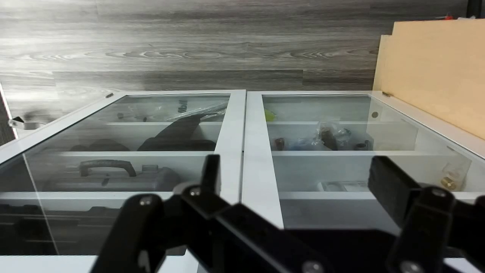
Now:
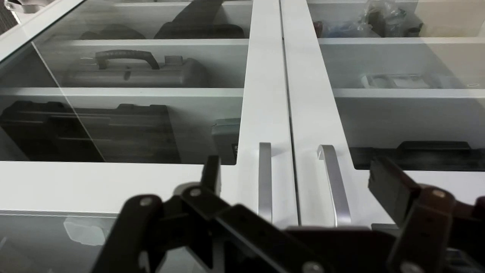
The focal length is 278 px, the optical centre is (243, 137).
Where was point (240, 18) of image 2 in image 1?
[214, 135]
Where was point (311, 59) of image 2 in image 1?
[263, 167]
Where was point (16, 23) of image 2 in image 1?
[13, 138]
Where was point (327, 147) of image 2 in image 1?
hidden
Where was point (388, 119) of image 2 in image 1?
[336, 219]
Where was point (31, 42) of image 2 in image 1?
[22, 154]
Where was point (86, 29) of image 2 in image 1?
[77, 142]
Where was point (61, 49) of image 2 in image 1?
[50, 159]
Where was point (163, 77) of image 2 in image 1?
[138, 183]
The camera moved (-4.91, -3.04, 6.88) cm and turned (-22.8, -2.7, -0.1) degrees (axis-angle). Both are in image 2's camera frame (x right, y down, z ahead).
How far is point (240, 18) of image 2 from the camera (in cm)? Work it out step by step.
In image 1: (214, 135)
Lens distortion: small
Corrected for the turn = (214, 135) rotated by (22.8, 2.7, 0.1) degrees = (226, 18)
Parallax in x = 226 - 240 = -14 px
Pixels from centre = 226 - 243 = -17 px
Depth = (focal length * move right - pixels from centre * move ahead) / parallax = (278 * (-4.91) - (-17) * 6.88) / (-14) = (-1364.98 - (-116.96)) / (-14) = -1248.02 / (-14) = 89.1 cm
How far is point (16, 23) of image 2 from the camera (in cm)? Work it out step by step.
In image 1: (13, 138)
Lens distortion: small
Corrected for the turn = (13, 138) rotated by (22.8, 2.7, 0.1) degrees = (17, 23)
Parallax in x = 17 - 16 = 1 px, too small to triangulate
Depth by eye ~ 138.9 cm
